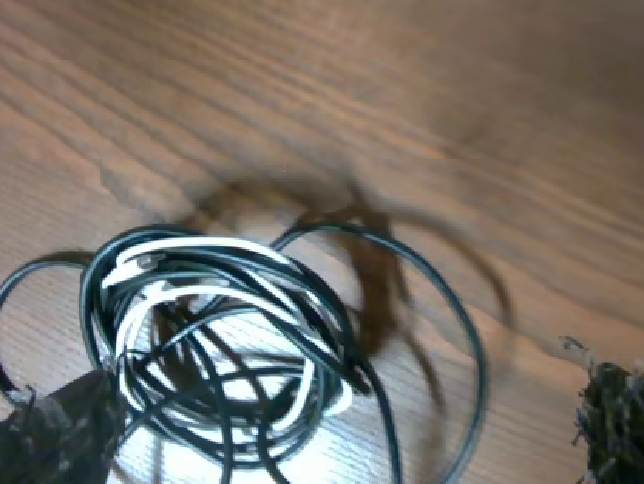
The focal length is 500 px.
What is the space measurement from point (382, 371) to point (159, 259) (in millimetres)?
113

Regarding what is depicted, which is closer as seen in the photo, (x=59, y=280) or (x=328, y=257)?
(x=328, y=257)

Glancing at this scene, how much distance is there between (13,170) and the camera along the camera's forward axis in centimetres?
26.2

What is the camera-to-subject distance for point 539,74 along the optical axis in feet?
0.686

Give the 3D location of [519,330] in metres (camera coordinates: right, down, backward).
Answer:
(0.088, 0.039, -0.220)

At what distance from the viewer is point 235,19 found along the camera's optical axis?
0.761 feet

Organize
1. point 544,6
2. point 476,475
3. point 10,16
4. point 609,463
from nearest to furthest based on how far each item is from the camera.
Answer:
point 609,463 → point 544,6 → point 476,475 → point 10,16

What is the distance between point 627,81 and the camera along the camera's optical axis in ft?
0.665

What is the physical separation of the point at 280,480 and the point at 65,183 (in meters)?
0.181

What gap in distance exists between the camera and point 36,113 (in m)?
0.256

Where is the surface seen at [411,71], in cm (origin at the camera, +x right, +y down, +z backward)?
(4.0, -7.5, -21.9)

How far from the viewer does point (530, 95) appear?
0.691 feet

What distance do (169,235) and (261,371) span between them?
86mm

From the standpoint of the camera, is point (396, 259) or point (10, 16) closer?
point (396, 259)

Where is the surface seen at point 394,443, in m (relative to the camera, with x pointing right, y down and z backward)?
(0.034, 0.093, -0.231)

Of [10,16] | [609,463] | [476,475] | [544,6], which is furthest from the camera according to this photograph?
[10,16]

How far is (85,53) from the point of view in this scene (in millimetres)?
248

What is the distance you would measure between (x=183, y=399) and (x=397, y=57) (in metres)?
0.188

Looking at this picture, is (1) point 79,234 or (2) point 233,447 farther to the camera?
(1) point 79,234

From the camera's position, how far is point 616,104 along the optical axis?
204mm

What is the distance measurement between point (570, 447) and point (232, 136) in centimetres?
21.0

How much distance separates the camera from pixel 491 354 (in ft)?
0.733
